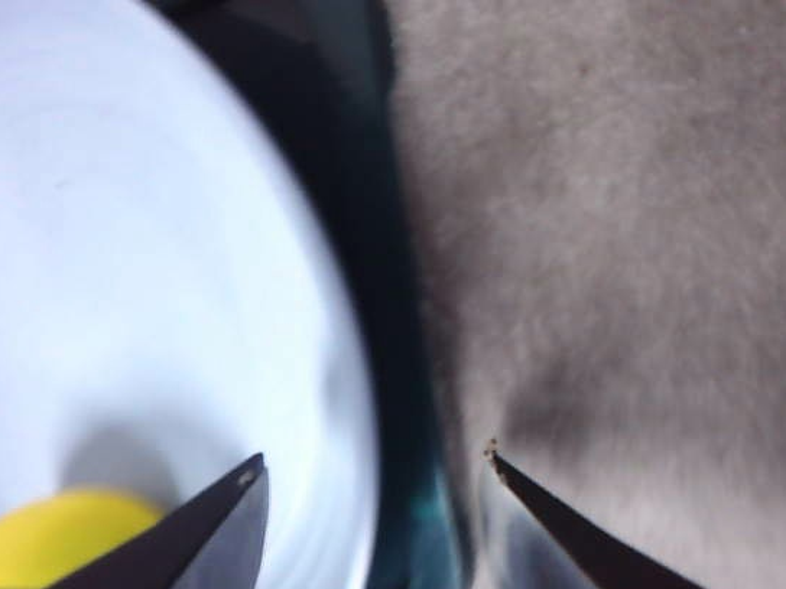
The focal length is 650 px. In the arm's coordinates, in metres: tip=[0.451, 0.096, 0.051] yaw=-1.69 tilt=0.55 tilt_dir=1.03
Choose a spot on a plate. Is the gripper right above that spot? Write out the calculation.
Plate: at (120, 289)
Going straight down, the gripper lands at: (440, 459)
Offset right in the picture ≈ -0.091 m
Offset up in the picture ≈ 0.035 m
Picture right, in the arm's axes = (cos(yaw), sin(yaw)) = (cos(-1.69), sin(-1.69)) = (-0.119, -0.993)
Picture up, in the arm's axes = (-sin(yaw), cos(yaw)) = (0.993, -0.119)
Move = offset right × picture right + offset up × picture up = -0.091 × (-0.119, -0.993) + 0.035 × (0.993, -0.119) = (0.046, 0.086) m
Goal = tip + move = (0.451, 0.096) + (0.046, 0.086) = (0.497, 0.182) m
Distance to move = √(0.046² + 0.086²) = 0.098 m
Lined up (within 0.02 m)? 0.098 ≥ 0.02, so no
